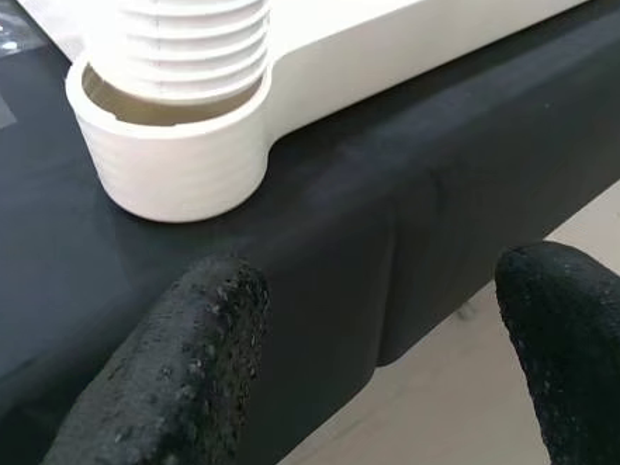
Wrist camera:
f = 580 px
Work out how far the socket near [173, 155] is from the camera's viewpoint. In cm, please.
14.9 cm

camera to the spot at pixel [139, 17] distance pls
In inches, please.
5.0 in

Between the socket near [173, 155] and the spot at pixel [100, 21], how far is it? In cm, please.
3.6 cm

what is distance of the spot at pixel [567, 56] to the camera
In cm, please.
25.3 cm

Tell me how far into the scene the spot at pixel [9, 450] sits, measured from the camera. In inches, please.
5.4 in

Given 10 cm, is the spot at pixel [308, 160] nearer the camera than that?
nope

